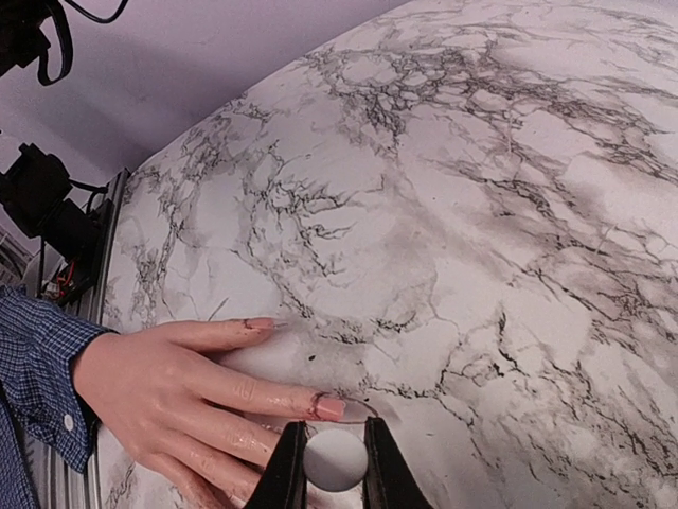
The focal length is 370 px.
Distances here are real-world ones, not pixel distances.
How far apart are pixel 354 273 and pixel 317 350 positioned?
0.047m

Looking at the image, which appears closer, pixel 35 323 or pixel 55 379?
pixel 55 379

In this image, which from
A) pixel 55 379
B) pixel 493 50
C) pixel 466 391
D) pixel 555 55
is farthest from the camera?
pixel 493 50

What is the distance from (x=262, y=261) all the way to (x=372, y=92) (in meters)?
0.205

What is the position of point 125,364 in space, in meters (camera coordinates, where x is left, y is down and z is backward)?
(0.115, 0.063, -0.176)

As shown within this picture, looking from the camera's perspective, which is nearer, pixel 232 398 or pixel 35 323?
pixel 232 398

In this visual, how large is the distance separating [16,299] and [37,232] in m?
0.082

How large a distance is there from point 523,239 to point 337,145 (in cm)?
17.6

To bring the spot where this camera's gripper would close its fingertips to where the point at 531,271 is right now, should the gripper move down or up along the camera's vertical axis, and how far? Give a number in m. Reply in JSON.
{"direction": "up", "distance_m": 0.043}

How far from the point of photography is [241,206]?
0.962 ft

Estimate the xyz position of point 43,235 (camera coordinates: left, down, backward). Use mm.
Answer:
(340, -19, -341)

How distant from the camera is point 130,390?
16.3cm

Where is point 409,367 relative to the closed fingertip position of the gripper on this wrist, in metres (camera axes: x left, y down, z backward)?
(-0.033, -0.003, -0.055)

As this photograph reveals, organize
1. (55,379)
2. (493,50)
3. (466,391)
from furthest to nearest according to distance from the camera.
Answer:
1. (493,50)
2. (55,379)
3. (466,391)

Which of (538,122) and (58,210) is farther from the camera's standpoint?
(58,210)

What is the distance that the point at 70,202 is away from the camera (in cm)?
36.9

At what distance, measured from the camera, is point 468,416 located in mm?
124

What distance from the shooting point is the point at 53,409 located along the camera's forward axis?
0.693 feet

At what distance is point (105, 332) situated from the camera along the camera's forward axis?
8.17 inches

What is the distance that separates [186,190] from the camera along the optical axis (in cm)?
37.0

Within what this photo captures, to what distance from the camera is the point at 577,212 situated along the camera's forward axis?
156mm

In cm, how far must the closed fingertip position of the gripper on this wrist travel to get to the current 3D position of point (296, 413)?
4.9

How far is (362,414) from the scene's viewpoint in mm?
140

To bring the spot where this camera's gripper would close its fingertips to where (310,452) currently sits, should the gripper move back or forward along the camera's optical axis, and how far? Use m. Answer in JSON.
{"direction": "back", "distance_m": 0.019}

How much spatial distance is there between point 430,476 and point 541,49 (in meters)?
0.353

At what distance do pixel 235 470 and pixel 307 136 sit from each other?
0.278 m

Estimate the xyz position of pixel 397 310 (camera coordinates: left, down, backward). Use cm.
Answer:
(-3.2, 2.7, -16.9)
